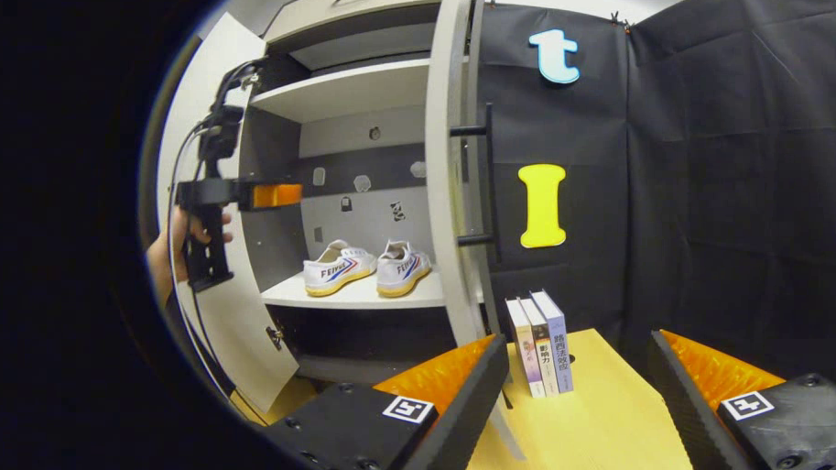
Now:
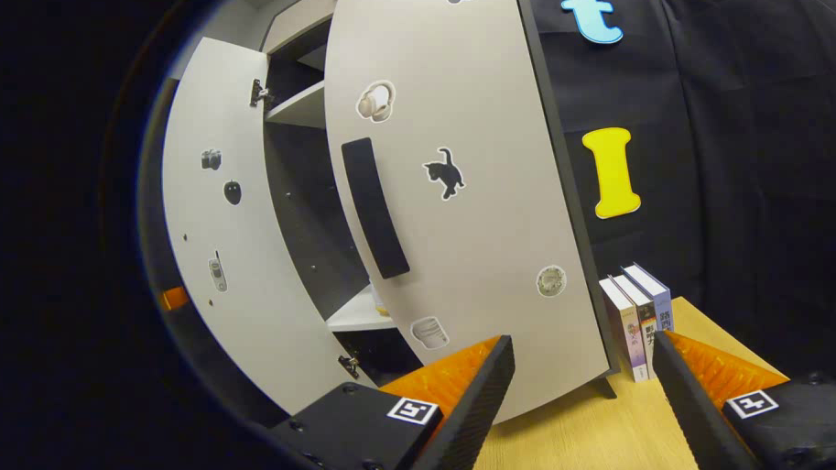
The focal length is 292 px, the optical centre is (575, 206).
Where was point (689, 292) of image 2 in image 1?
[607, 326]
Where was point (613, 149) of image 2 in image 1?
[547, 185]
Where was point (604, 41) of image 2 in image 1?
[560, 80]
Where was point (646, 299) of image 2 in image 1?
[541, 320]
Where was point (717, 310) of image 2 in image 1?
[635, 348]
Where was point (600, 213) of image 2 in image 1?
[524, 242]
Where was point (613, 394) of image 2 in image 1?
[510, 405]
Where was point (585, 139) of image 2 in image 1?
[521, 172]
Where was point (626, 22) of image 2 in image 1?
[586, 63]
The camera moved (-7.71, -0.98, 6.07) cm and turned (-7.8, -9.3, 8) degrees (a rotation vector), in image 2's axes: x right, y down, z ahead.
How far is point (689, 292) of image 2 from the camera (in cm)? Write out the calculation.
Same point in image 1: (607, 326)
Lens distortion: too large to triangulate
Estimated depth ≈ 105.6 cm
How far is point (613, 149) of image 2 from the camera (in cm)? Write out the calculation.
Same point in image 1: (547, 185)
Lens distortion: too large to triangulate
Estimated depth ≈ 85.1 cm
